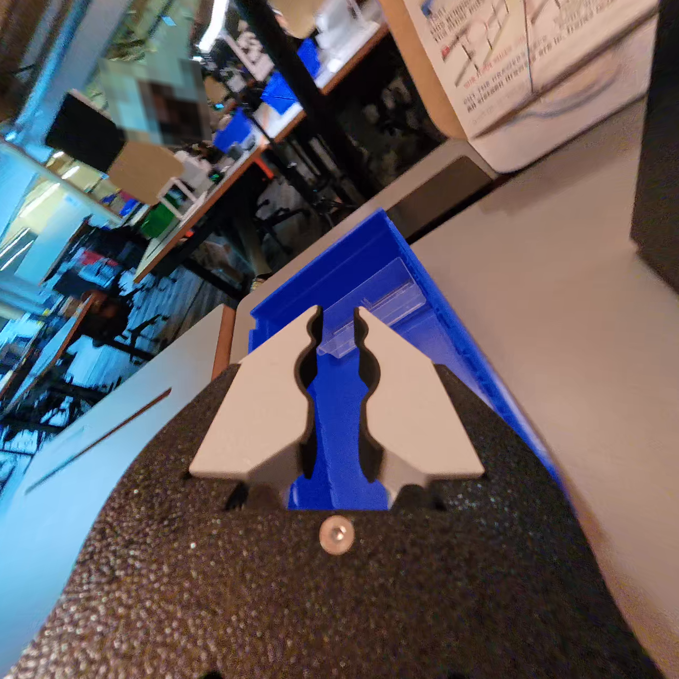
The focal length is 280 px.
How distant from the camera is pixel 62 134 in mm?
1234

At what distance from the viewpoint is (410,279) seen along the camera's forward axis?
36.7 centimetres

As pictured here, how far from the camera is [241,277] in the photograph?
250.6cm

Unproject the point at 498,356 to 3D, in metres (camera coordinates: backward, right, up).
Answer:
(-0.264, 0.147, -0.016)

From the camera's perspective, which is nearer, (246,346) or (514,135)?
(514,135)

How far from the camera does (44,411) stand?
11.169ft

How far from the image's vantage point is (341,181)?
2243 millimetres

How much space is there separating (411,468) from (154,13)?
7.607m

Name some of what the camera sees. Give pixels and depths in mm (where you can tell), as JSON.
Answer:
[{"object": "blue drawer", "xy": [367, 257], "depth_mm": 346}, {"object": "pale table", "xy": [533, 367], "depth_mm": 243}, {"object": "dark brown cabinet", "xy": [657, 147], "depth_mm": 163}, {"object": "white printed box", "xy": [514, 73], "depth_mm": 247}, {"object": "clear label holder", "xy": [382, 301]}]

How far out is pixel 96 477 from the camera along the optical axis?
25.79 inches

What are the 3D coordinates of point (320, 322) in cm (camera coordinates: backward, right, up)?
(-12.9, -0.9, 0.8)

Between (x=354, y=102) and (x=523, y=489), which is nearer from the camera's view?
(x=523, y=489)

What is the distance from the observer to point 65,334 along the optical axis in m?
2.401

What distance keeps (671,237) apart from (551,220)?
0.401ft

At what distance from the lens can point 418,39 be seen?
0.847 feet

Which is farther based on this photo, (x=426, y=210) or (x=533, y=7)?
(x=426, y=210)

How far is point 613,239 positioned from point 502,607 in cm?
32.7

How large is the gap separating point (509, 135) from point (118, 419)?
1.001 m
